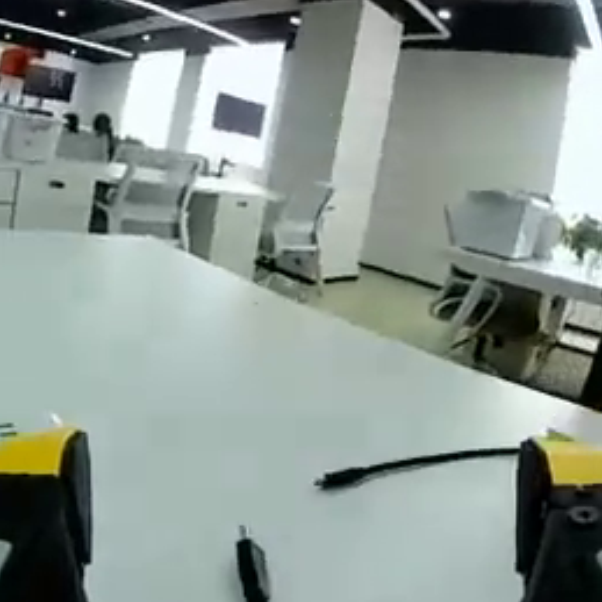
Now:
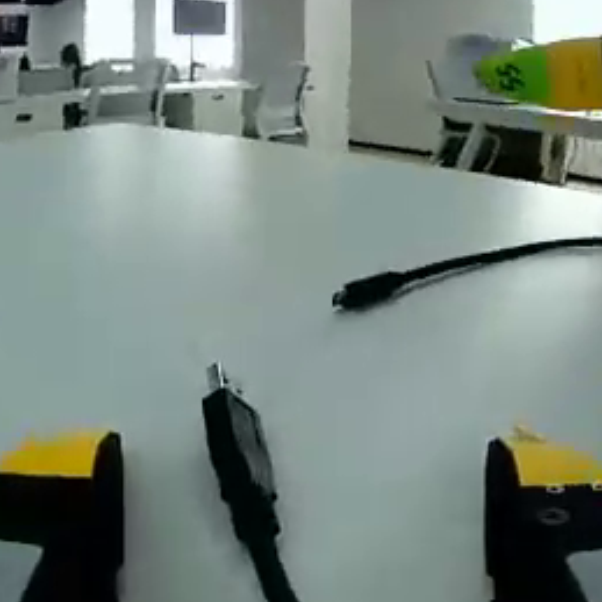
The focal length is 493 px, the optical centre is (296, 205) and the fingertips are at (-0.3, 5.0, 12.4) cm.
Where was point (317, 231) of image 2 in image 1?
[312, 404]
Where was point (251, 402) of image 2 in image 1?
[261, 546]
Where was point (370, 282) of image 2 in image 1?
[346, 470]
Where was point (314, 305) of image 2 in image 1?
[300, 479]
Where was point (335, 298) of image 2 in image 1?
[317, 482]
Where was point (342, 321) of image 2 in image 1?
[322, 495]
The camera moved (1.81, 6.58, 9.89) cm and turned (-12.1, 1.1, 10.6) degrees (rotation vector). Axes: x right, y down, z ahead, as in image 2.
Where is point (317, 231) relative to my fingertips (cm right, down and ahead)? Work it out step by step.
Match in image 1: (312, 404)
Lens distortion: too large to triangulate
Estimated depth ≈ 30.7 cm
Right of the camera = (x − centre x) × depth ÷ focal length = (317 − 296) × 30.7 ÷ 493 = 1.3 cm
Down from the camera = (y − centre y) × depth ÷ focal length = (231 − 205) × 30.7 ÷ 493 = 1.6 cm
Offset = (right, down, depth) − fingertips = (1.3, 1.6, 30.7) − (-0.3, 5.0, 12.4) = (1.6, -3.4, 18.3) cm
Would the fingertips close on that exact spot? no
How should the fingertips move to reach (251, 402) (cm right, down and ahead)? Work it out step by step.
Match in image 1: (261, 546)
Lens distortion: too large to triangulate
Estimated depth ≈ 14.5 cm
Right of the camera ≈ -1.4 cm
Down from the camera ≈ 6.2 cm
Offset = (right, down, depth) − fingertips = (-1.4, 6.2, 14.5) − (-0.3, 5.0, 12.4) = (-1.1, 1.2, 2.1) cm
Would the fingertips close on that exact spot? no
